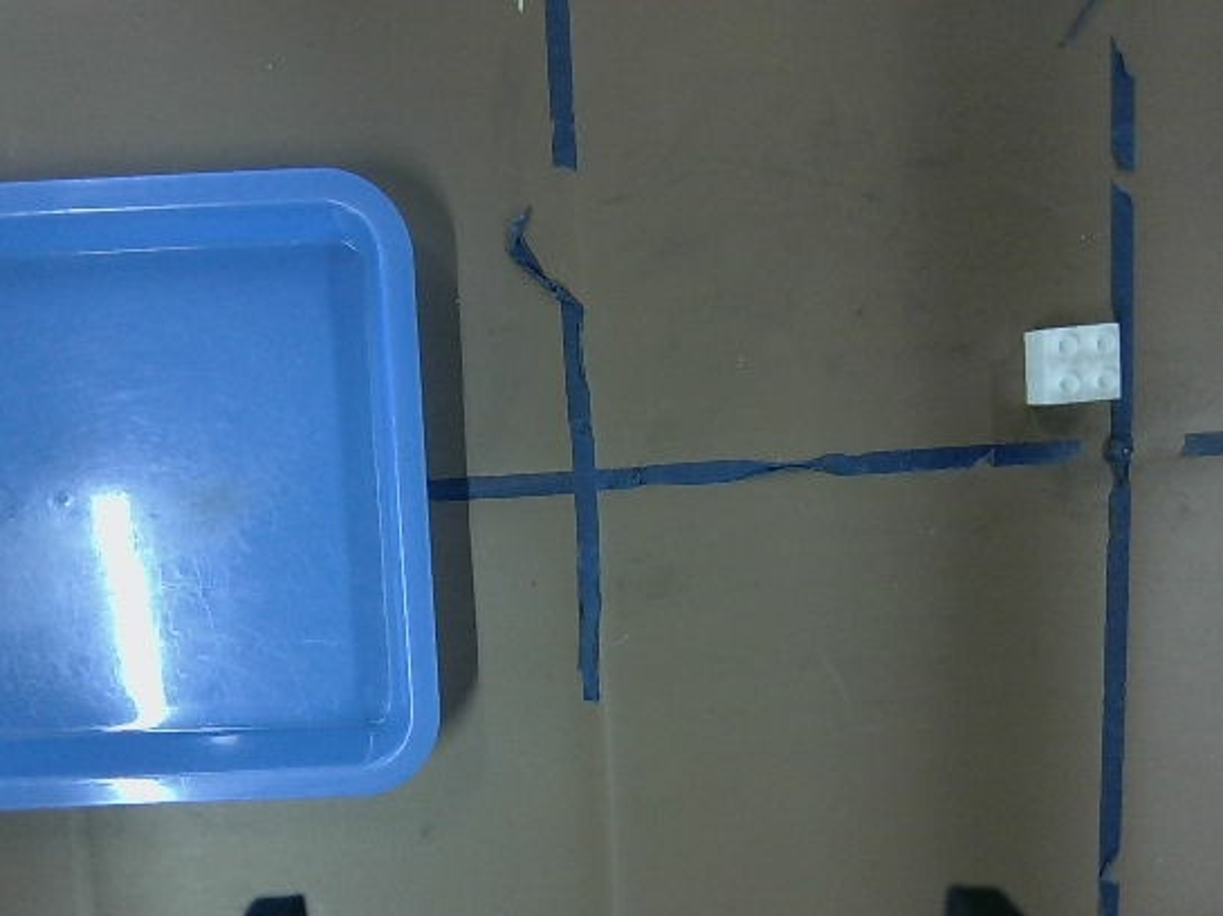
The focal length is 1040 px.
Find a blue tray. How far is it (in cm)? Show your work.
Location: (270, 337)
Edge pixels: (106, 179), (133, 805)
Size in pixels = sqrt((133 - 106)^2 + (805 - 179)^2) = 627 px
True size ≈ 26.6 cm
Distance = focal length * true size / size in pixels = 1040 * 26.6 / 627 = 44.1 cm
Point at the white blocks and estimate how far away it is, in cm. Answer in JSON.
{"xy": [1071, 364], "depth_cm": 43.5}
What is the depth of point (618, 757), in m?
0.483
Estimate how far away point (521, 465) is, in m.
0.462
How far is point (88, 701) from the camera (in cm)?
47.9
